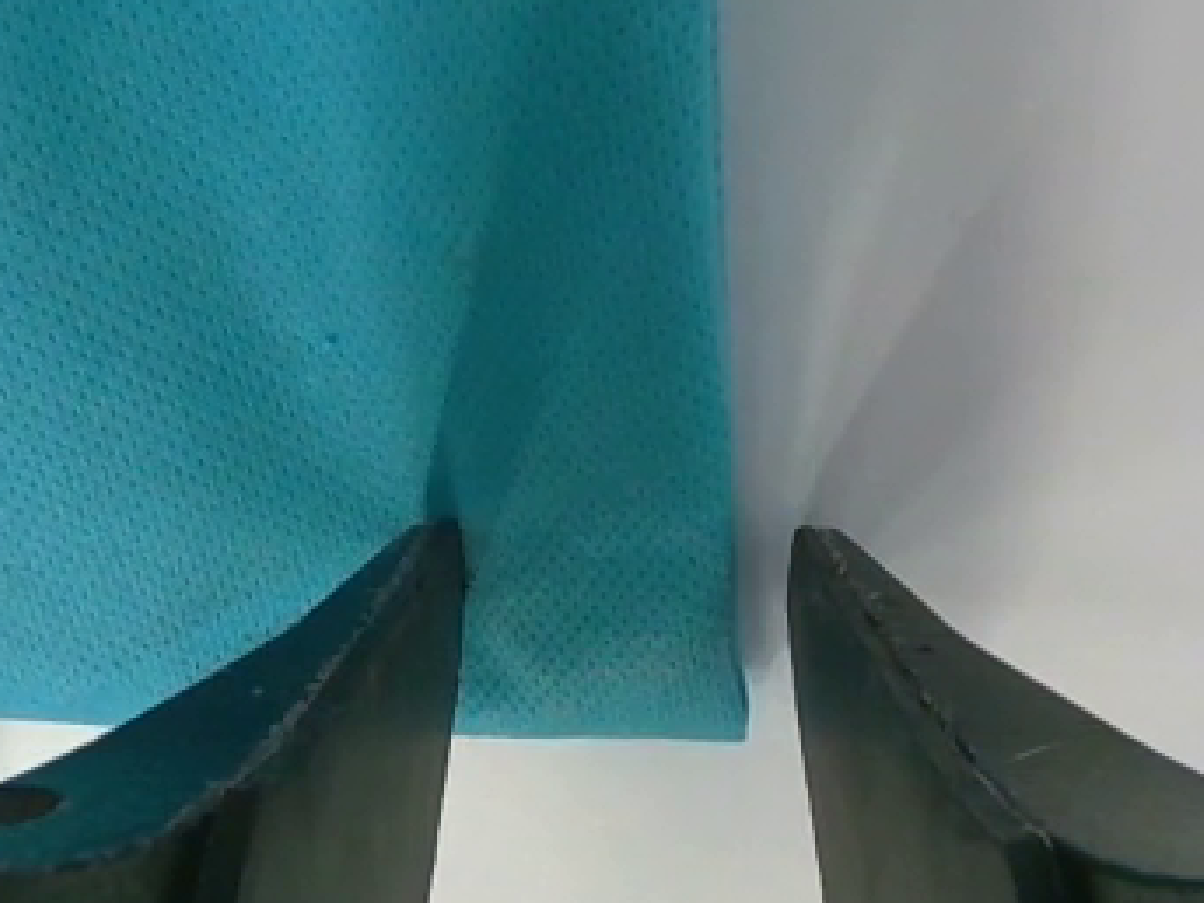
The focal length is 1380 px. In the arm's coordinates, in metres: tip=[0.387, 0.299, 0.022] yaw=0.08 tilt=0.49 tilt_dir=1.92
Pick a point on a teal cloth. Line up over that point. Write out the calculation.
Teal cloth: at (110, 152)
Where the gripper would land: (632, 544)
Offset right in the image ≈ -0.048 m
Offset up in the image ≈ 0.044 m
Image right, in the arm's axes = (cos(yaw), sin(yaw)) = (cos(0.08), sin(0.08)) = (0.997, 0.080)
Image up, in the arm's axes = (-sin(yaw), cos(yaw)) = (-0.080, 0.997)
Move = offset right * image right + offset up * image up = -0.048 * (0.997, 0.080) + 0.044 * (-0.080, 0.997) = (-0.051, 0.040) m
New position = tip + move = (0.387, 0.299) + (-0.051, 0.040) = (0.336, 0.339) m
Length of the move = sqrt((-0.051)^2 + 0.040^2) = 0.065 m
Lined up before moving (within 0.02 m)? 0.065 >= 0.02, so no
